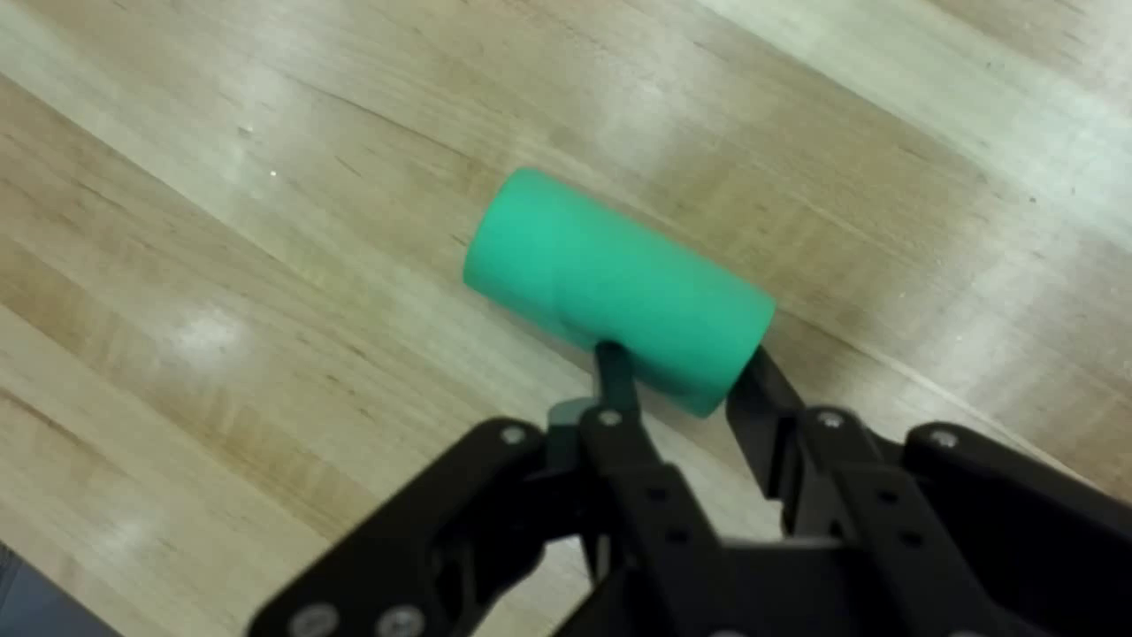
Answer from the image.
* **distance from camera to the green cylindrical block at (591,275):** 16 cm
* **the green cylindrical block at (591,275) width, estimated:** 4 cm
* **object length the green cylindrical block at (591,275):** 7 cm
